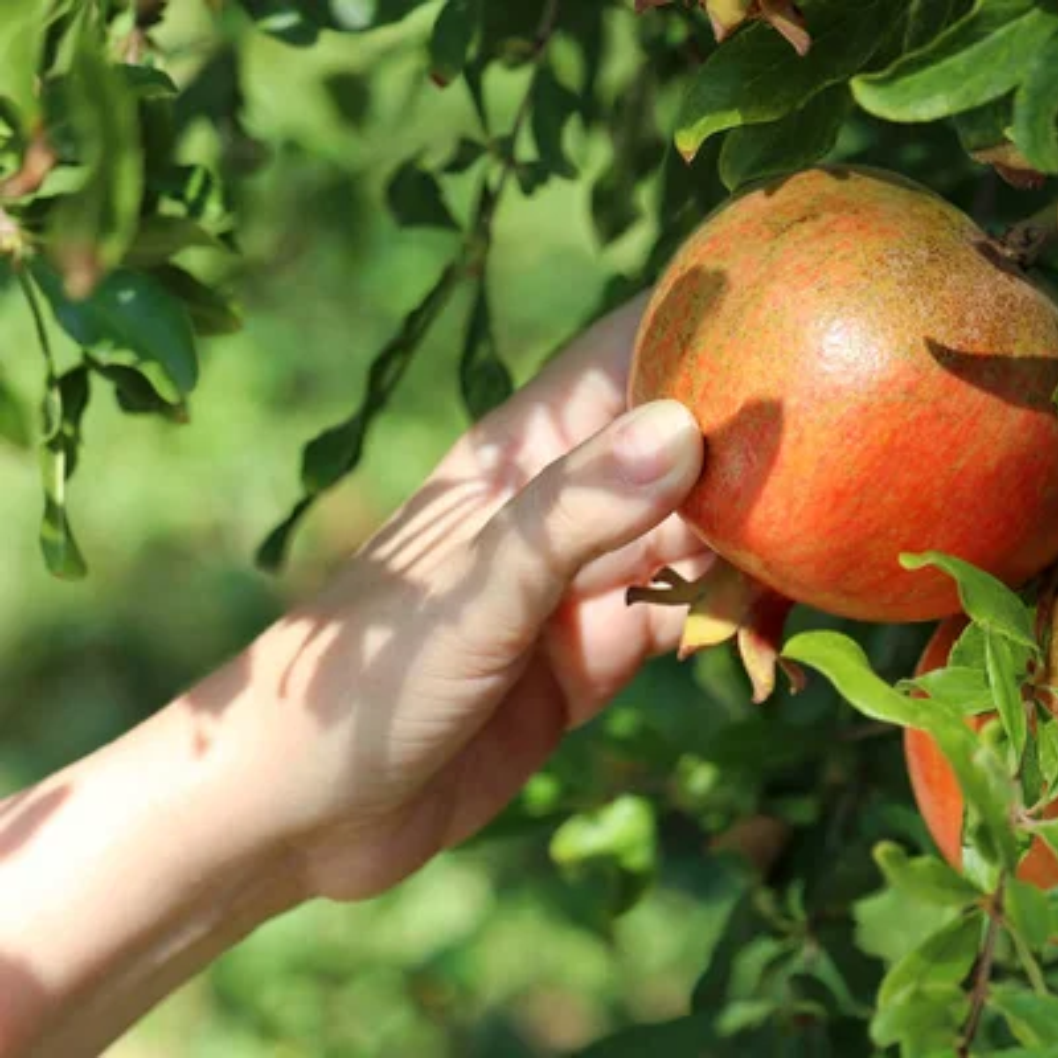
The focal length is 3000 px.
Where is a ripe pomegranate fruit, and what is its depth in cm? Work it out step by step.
Location: (868, 395)
Edges: (710, 220), (1027, 575)
Size in pixels = √((1027 − 710)² + (575 − 220)²) = 476 px
Actual size ≈ 8.8 cm
Distance = focal length × actual size ÷ size in pixels = 3000 × 8.8 ÷ 476 = 55.5 cm
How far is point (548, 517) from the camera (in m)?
0.65
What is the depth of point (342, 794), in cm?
73.9
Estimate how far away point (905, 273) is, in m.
0.55
